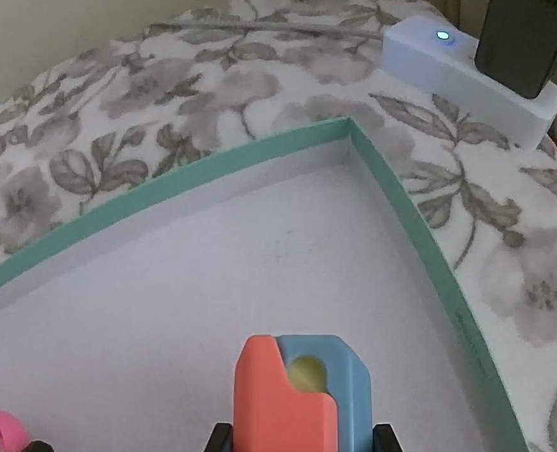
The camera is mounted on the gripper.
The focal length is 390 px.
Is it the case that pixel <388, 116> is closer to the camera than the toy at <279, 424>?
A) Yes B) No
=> B
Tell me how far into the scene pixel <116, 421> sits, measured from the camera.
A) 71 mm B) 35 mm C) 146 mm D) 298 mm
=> C
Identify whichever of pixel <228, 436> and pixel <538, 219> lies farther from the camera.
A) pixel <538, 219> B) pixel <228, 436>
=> A
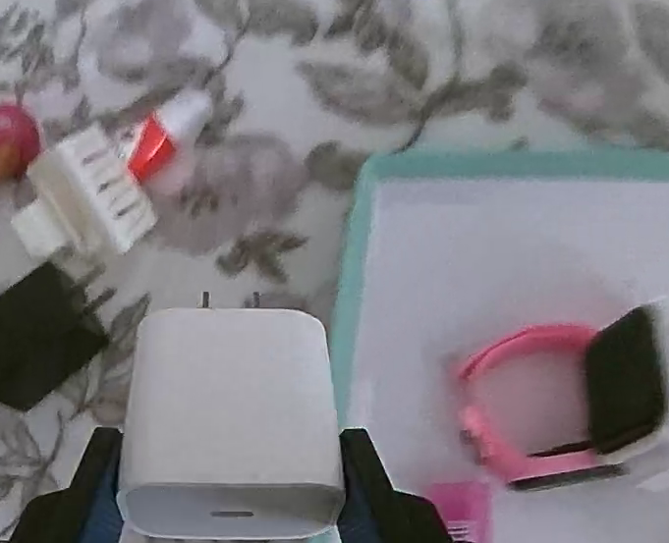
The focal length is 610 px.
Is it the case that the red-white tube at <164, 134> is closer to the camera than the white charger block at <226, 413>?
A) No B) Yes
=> A
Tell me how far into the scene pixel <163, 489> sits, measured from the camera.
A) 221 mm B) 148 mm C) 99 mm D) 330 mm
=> C
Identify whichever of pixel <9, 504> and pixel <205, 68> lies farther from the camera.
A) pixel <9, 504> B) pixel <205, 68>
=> B
